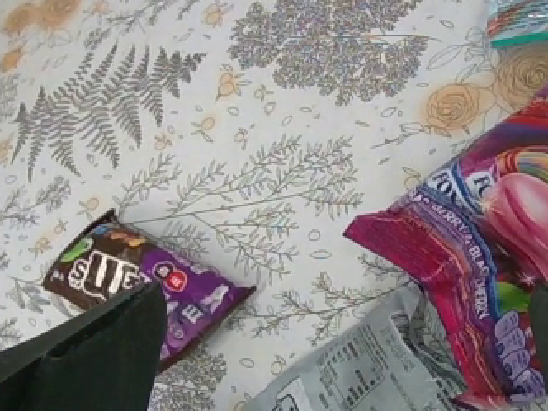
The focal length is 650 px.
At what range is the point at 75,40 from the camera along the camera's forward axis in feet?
1.59

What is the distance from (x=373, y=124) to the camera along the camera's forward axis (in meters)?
0.33

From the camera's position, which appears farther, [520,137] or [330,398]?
[330,398]

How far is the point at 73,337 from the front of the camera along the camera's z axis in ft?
0.36

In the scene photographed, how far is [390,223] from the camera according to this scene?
265mm

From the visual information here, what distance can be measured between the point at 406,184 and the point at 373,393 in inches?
4.03

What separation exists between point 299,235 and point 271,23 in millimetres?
143

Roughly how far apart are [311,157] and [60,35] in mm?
251

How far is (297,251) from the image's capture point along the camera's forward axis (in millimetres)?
325

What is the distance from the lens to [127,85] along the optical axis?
43.6 cm

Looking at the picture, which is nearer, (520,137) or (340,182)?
(520,137)

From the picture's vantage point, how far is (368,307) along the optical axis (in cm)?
29.5

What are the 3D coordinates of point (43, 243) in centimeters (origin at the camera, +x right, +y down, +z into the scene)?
(-14.1, 2.4, 41.7)

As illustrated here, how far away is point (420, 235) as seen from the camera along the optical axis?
10.39 inches

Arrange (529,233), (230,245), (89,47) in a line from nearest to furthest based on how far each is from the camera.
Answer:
(529,233) → (230,245) → (89,47)

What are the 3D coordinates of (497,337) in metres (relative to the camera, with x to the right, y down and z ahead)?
(0.080, 0.047, 0.223)

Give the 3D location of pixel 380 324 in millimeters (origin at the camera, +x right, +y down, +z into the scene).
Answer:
(46, 51, 273)

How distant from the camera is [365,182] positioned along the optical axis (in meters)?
0.32

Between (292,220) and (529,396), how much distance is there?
0.16 metres

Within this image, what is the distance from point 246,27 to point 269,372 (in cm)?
21.3

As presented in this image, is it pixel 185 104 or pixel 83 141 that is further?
pixel 83 141

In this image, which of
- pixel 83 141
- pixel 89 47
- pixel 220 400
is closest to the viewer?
pixel 220 400

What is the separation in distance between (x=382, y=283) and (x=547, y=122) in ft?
0.34
